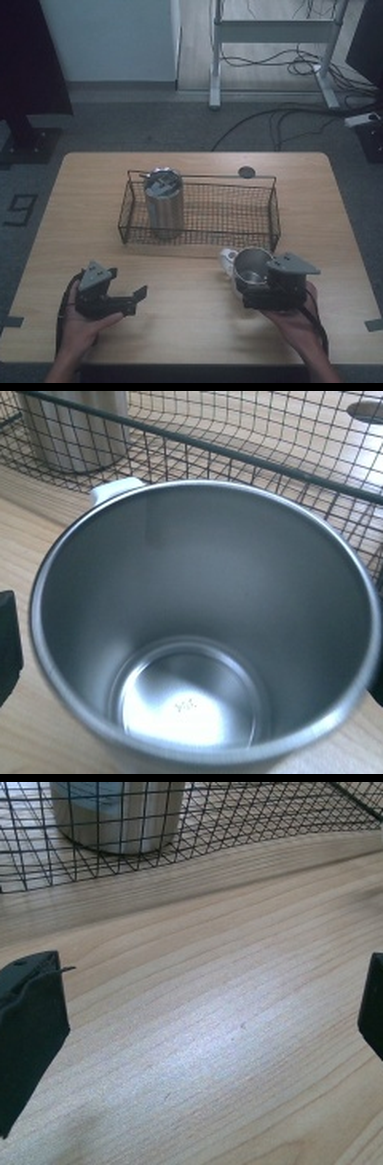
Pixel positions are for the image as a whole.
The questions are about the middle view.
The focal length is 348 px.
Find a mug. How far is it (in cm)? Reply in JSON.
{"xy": [201, 630], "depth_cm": 13.4}
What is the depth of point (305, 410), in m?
0.352
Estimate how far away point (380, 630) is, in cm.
7.3
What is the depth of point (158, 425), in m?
0.345
